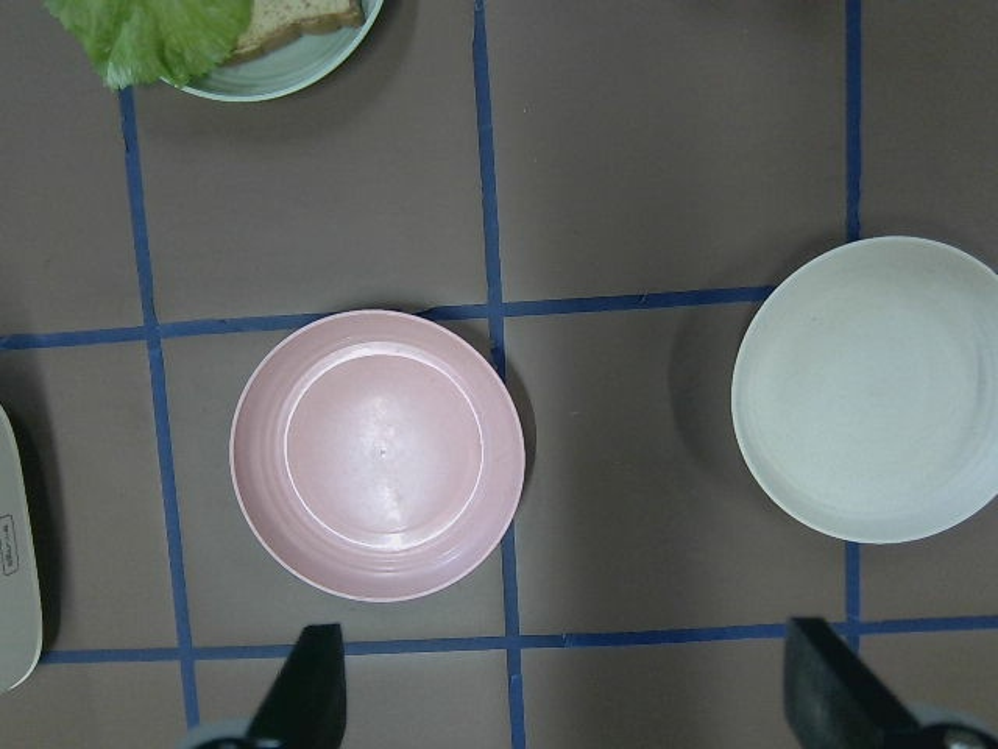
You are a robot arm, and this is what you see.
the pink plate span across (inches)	8.1
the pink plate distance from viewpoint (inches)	20.2
